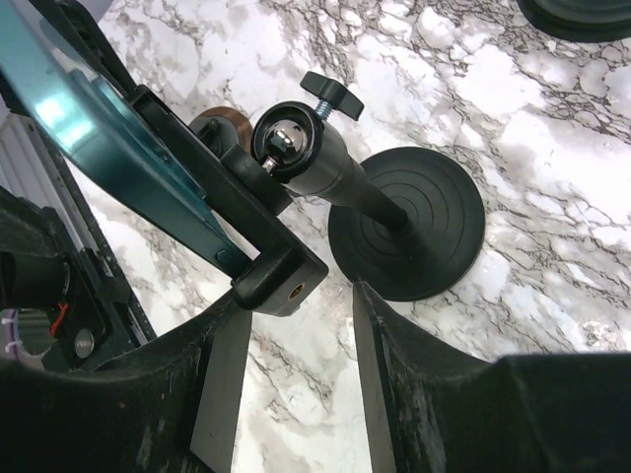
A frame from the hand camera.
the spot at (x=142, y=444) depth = 6.0 centimeters.
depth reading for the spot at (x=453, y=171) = 26.5 centimeters.
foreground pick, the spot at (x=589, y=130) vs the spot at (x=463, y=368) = The spot at (x=463, y=368).
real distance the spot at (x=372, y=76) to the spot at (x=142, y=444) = 31.2 centimeters.
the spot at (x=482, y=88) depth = 27.6 centimeters.
